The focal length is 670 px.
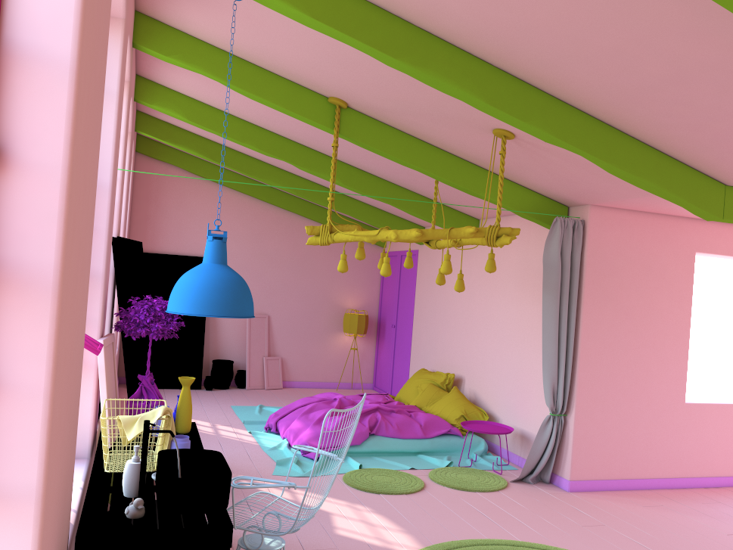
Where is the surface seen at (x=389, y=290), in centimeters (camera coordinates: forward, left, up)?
(1210, -42, -29)

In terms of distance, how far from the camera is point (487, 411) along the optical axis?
8459mm

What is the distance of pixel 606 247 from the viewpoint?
691 cm

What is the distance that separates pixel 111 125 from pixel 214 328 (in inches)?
298

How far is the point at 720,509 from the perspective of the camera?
6592mm

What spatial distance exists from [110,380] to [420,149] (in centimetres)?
368

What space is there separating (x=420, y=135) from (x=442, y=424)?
142 inches

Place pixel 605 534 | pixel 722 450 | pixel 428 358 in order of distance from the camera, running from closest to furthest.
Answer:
1. pixel 605 534
2. pixel 722 450
3. pixel 428 358

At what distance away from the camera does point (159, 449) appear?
155 inches

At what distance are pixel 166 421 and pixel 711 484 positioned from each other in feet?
20.5

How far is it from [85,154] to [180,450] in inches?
77.0

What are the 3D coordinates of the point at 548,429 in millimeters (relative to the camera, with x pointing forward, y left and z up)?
(6923, -1877, -1596)

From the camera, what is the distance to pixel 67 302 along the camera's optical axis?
79.5 inches

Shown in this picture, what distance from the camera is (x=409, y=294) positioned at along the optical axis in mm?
11214

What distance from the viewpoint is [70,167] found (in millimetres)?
1839

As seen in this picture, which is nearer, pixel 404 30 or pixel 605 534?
pixel 404 30

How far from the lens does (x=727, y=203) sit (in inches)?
206

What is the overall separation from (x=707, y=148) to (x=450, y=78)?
191 centimetres

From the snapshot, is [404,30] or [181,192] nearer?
[404,30]

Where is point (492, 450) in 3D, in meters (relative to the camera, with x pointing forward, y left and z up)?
(8.26, -1.55, -2.17)

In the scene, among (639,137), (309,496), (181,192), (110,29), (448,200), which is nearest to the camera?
(110,29)

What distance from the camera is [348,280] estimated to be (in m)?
12.3

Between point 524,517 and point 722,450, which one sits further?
point 722,450
